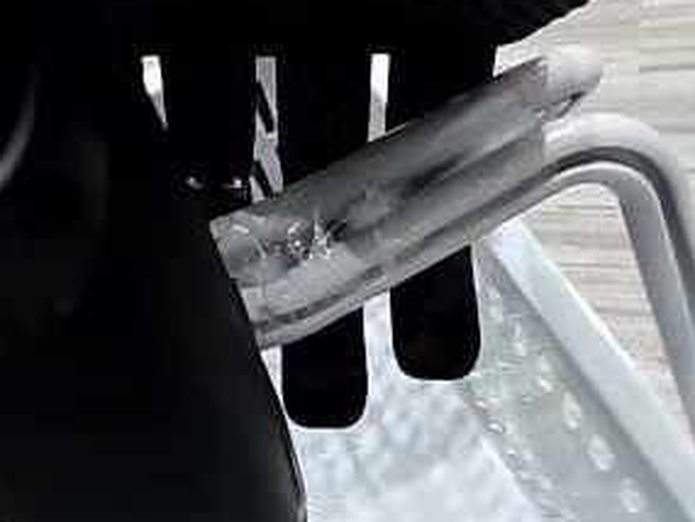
**I'm trying to tell which is farther from the camera, the surface at (447,189) or the surface at (464,6).**
the surface at (447,189)

**Distance of the surface at (493,42) from camera < 3.8 cm?**
no

**Please estimate how far the surface at (447,189) lies from the surface at (206,240).**
4.5 cm

**So how far away from us is the surface at (523,18) in this picture?**
7.9 cm

**Could you estimate how far the surface at (210,459) is from the camera?**
7.4 cm

**In this picture, how far from the camera is the surface at (206,240)?**
6.8 cm

**Depth of the surface at (20,503) from the viewer?**
7.1 cm

